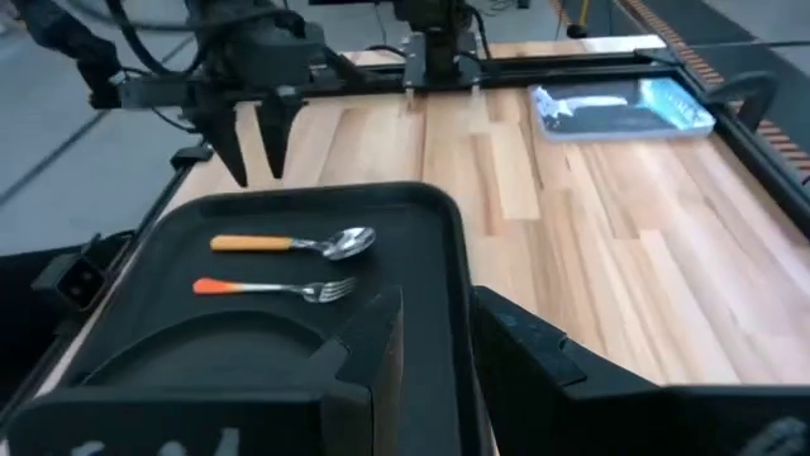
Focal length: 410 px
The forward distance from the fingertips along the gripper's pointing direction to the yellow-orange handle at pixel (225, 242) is 33 cm.
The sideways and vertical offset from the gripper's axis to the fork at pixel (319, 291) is 9 cm left and 14 cm down.
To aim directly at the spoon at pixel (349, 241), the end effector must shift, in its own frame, down.
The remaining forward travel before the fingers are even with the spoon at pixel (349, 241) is 30 cm.
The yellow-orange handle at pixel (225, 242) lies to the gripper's left.
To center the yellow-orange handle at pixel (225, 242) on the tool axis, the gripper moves 21 cm left and 12 cm down.
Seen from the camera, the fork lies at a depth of 40 cm.
